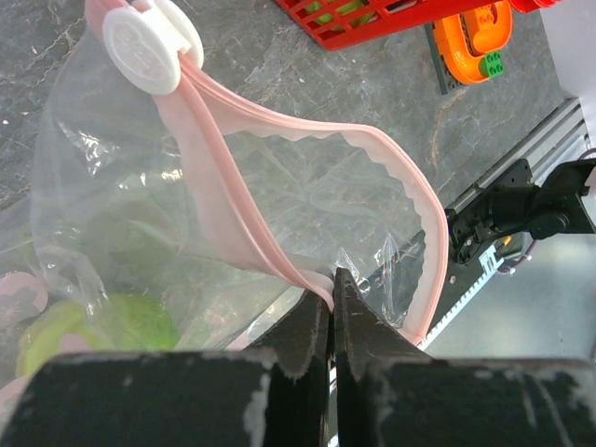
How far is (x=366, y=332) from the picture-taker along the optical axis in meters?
0.086

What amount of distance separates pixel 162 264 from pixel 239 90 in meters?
0.170

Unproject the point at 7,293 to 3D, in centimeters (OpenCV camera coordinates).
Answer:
(-20.5, 5.0, 30.5)

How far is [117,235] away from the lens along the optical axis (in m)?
0.337

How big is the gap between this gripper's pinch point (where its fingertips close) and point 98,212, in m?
0.248

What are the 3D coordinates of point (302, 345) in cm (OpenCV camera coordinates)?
(0.1, 2.4, 8.0)

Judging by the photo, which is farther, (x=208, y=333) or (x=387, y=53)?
(x=387, y=53)

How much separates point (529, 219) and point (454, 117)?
0.164 metres

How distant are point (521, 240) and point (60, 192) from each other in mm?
591

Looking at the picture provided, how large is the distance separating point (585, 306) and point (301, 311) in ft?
2.701

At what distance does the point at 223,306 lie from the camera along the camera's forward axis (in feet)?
1.247

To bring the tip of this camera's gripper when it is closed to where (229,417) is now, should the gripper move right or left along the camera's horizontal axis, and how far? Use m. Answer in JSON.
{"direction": "left", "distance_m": 0.018}

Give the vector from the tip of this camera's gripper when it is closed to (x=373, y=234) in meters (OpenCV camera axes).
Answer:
(0.076, -0.007, 0.315)

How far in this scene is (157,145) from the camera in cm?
34.1

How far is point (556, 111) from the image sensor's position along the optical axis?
0.646 meters

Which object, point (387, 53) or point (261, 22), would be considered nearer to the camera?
point (261, 22)

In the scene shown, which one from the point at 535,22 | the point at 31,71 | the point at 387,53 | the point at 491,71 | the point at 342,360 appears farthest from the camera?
the point at 535,22

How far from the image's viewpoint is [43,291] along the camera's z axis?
0.314 meters

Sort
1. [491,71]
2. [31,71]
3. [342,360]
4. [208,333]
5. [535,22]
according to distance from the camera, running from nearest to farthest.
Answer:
[342,360] < [31,71] < [208,333] < [491,71] < [535,22]

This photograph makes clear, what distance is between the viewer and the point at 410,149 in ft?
1.582

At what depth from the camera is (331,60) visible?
1.393ft

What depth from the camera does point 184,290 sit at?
1.188 ft

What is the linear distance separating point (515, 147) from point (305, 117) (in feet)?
1.220

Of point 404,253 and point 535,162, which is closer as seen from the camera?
point 404,253

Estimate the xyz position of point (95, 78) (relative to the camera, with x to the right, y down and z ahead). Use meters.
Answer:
(-0.153, -0.110, 0.321)

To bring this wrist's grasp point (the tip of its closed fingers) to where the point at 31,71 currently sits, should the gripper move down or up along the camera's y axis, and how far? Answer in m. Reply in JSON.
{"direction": "up", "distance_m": 0.128}

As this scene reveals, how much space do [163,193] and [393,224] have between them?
0.860 feet
